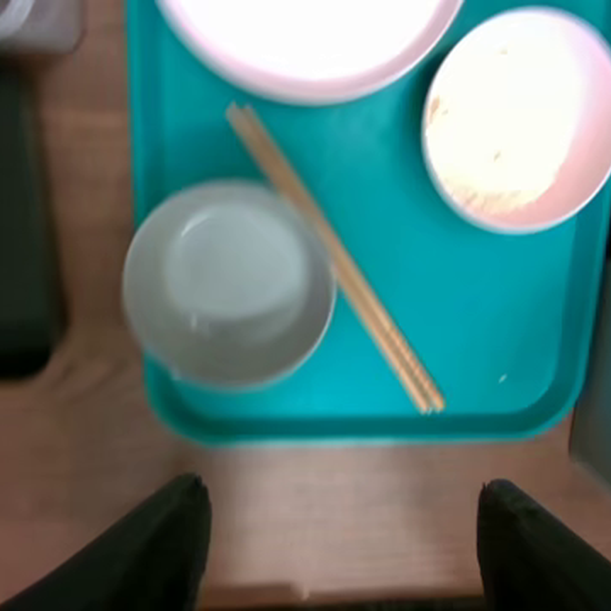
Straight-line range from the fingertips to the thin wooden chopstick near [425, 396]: 30.3 centimeters.
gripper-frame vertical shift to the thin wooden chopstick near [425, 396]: Down by 15.6 centimeters.
